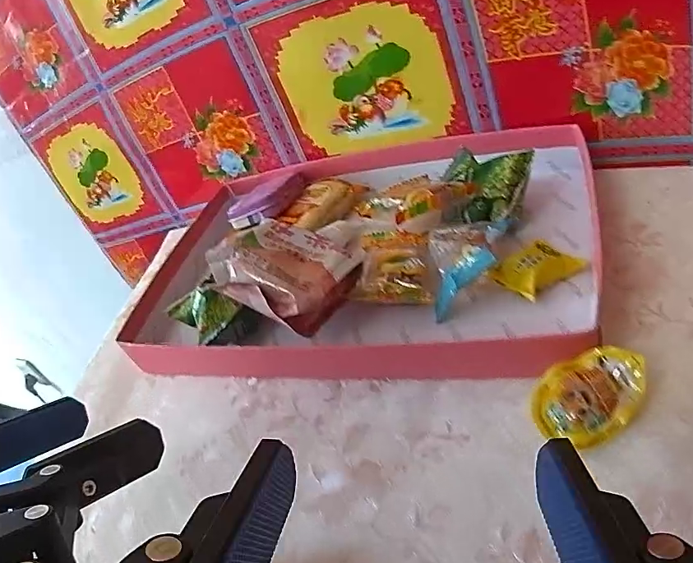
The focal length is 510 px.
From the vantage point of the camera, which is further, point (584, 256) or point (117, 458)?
point (584, 256)

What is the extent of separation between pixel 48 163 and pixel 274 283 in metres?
0.375

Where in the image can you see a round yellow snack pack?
(589,394)

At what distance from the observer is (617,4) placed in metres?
0.227

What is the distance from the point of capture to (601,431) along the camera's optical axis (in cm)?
16.7

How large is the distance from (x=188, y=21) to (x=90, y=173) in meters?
0.209

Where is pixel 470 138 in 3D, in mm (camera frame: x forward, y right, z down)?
(320, 80, -96)

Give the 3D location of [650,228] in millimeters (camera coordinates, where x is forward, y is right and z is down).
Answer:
(246, 169, -33)

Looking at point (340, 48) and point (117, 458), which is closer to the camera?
point (117, 458)

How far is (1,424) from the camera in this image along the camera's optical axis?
0.164 m

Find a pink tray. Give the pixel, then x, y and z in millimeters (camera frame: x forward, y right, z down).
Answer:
(351, 359), at (232, 2, 36)

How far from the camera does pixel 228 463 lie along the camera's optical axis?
0.787ft

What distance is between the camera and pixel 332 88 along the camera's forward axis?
0.330 metres

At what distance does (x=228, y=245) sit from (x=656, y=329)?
0.716 feet

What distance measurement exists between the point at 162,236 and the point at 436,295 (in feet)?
1.118

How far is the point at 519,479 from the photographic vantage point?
0.583ft

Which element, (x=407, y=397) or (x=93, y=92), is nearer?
(x=407, y=397)

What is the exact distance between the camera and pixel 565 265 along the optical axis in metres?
0.234

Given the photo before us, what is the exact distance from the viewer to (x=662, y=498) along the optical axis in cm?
14.6
